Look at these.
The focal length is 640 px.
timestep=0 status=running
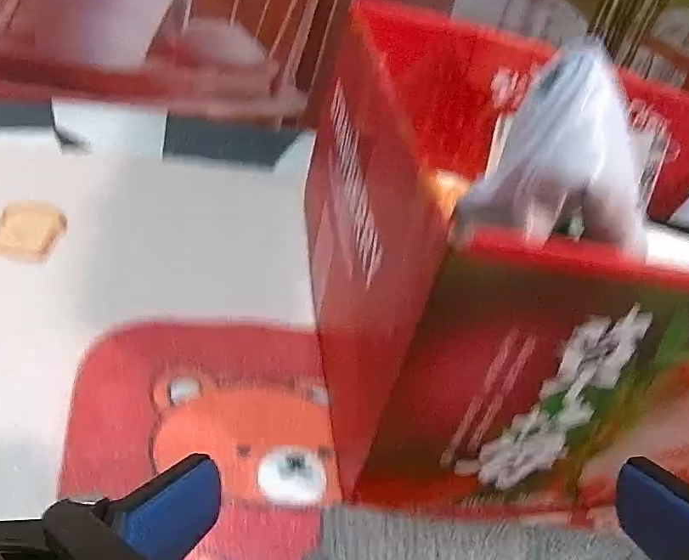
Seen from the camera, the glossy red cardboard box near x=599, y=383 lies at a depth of 7.3 inches.
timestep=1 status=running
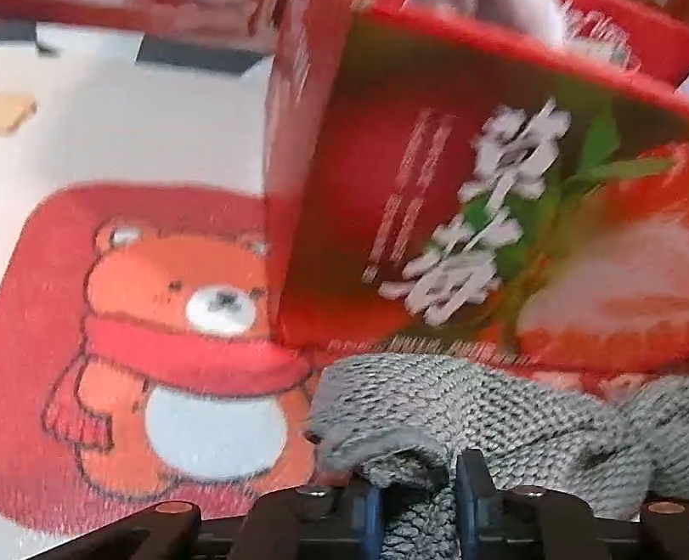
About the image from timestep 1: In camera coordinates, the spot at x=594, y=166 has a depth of 7.3 inches.
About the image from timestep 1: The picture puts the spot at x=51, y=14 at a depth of 21.0 inches.
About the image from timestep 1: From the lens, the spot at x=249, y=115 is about 14.3 inches away.
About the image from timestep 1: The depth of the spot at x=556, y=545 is 3.1 inches.
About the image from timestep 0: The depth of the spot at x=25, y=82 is 20.8 inches.
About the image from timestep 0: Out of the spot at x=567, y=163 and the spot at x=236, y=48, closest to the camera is the spot at x=567, y=163.
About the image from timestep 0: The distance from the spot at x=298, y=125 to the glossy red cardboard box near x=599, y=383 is 18.8 inches.
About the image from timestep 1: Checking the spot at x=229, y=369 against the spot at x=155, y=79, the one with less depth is the spot at x=229, y=369.
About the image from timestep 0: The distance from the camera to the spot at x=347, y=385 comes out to 8.9 inches.
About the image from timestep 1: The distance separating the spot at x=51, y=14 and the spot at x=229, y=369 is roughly 19.8 inches.
